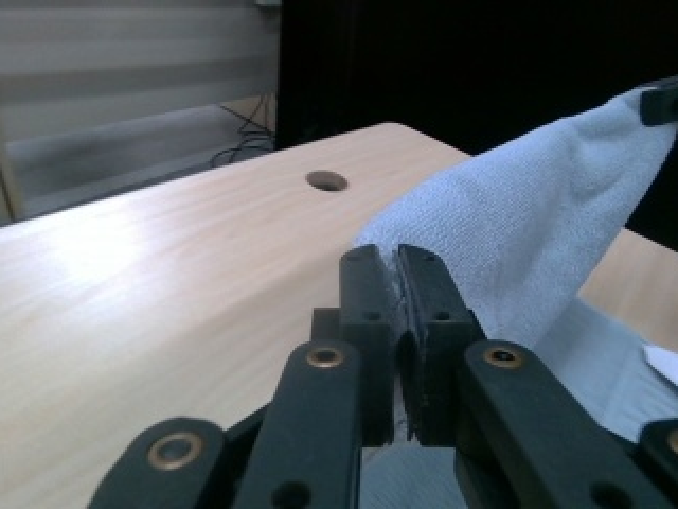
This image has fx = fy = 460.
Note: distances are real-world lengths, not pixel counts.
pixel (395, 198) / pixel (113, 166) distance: 151 cm
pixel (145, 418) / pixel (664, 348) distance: 42 cm
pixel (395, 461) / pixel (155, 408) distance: 14 cm
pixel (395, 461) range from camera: 27 cm
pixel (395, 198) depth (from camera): 53 cm
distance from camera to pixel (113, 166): 171 cm
